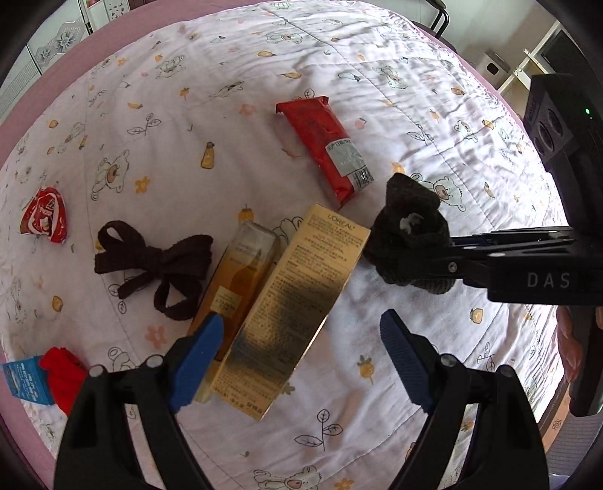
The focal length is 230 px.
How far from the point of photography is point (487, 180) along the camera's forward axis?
0.206 m

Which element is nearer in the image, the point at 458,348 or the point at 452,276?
the point at 452,276

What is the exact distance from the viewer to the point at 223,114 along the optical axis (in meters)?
0.178

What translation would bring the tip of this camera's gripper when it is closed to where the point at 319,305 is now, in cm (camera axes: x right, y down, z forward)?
(1.0, -0.8, -1.3)

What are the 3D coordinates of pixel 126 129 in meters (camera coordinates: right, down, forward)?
(-0.189, -0.134, 0.169)

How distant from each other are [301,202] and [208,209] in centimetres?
7.0

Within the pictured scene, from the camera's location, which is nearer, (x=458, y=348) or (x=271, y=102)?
(x=458, y=348)

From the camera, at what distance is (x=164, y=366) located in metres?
0.065

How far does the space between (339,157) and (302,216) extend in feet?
0.172

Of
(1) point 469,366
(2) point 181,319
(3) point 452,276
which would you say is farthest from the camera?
(1) point 469,366

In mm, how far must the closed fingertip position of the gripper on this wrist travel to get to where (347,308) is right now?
40

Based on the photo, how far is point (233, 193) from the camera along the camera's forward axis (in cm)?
16.5

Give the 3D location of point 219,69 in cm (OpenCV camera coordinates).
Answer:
(-9.9, -22.0, 20.0)

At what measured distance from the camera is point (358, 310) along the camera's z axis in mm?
156

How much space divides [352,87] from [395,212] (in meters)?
0.185

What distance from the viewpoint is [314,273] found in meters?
0.121

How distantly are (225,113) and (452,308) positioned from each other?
0.268 meters

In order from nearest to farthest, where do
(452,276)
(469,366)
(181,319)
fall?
(452,276), (181,319), (469,366)

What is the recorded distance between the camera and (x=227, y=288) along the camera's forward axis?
12.8 cm

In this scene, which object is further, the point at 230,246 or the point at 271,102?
the point at 271,102

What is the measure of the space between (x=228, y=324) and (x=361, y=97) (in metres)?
0.252

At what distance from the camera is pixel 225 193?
0.164 m

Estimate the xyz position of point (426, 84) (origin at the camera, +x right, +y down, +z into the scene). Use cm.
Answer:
(18.3, -24.9, 23.5)

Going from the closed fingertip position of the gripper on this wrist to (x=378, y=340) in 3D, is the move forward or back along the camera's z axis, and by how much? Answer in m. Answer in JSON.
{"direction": "forward", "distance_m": 0.022}

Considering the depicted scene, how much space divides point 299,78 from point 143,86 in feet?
0.664

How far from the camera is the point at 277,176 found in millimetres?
166

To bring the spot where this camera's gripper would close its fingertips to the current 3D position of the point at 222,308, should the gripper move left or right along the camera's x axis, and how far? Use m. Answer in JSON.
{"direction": "left", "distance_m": 0.045}
